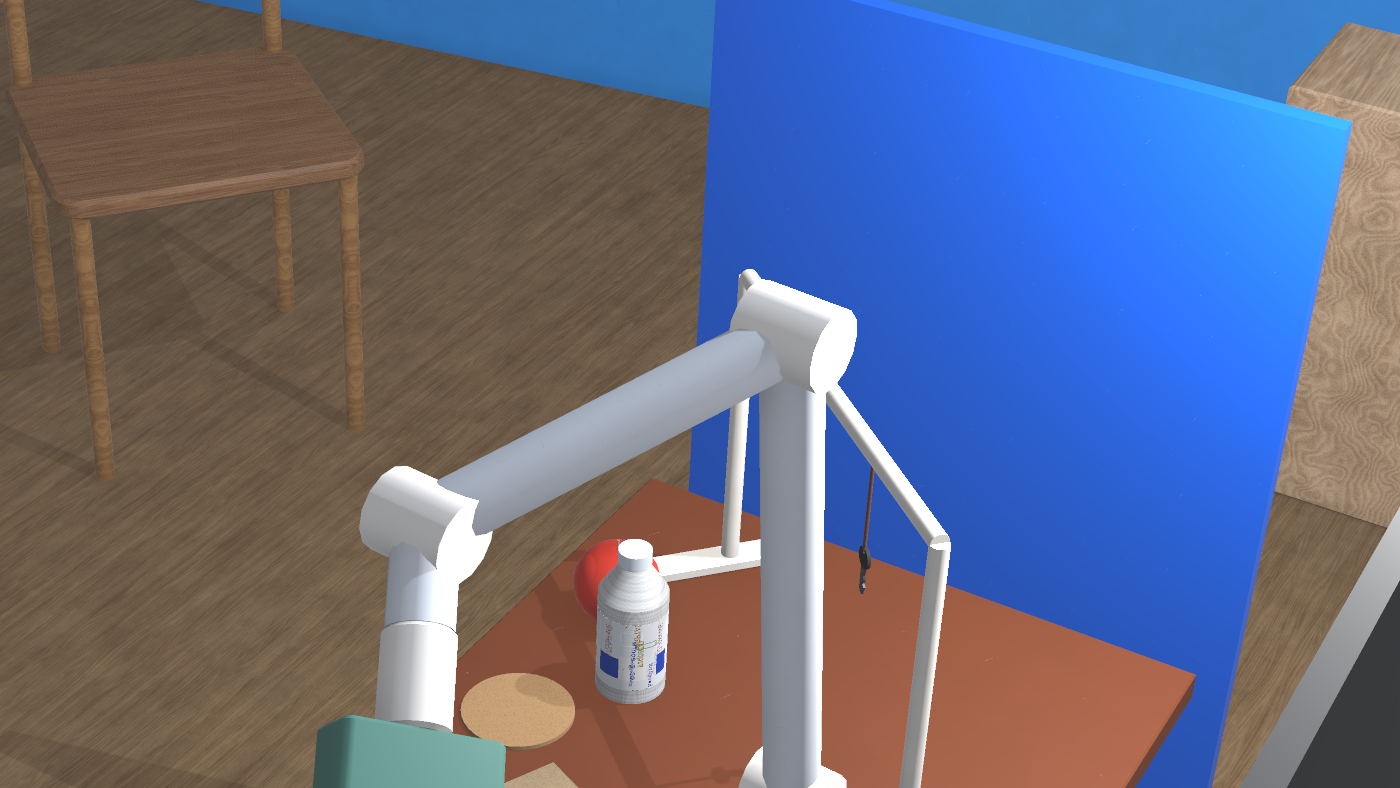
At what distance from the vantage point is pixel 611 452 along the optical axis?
153.9cm

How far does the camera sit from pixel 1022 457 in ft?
7.694

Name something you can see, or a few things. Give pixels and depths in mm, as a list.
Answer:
- key (865, 565): 1997 mm

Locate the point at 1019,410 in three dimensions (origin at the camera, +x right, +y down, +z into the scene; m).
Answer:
(0.304, 0.016, 2.322)

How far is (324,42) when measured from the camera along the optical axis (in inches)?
191.76

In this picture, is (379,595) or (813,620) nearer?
(813,620)

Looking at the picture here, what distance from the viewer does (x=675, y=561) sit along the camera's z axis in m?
2.319

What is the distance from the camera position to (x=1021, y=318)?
7.458ft

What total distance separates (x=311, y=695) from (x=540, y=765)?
1151 millimetres

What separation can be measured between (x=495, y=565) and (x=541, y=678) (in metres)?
1.261

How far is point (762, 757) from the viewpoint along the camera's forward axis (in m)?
1.811

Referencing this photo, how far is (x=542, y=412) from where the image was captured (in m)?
3.765

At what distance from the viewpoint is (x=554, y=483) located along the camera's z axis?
1.535 m

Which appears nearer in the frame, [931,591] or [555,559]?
[931,591]

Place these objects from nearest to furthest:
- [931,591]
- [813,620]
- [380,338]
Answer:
[813,620] → [931,591] → [380,338]

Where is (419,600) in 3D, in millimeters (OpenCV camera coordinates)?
(-173, 127, 1500)

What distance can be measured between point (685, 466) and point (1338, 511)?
0.976 metres

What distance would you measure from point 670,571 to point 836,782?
0.514m
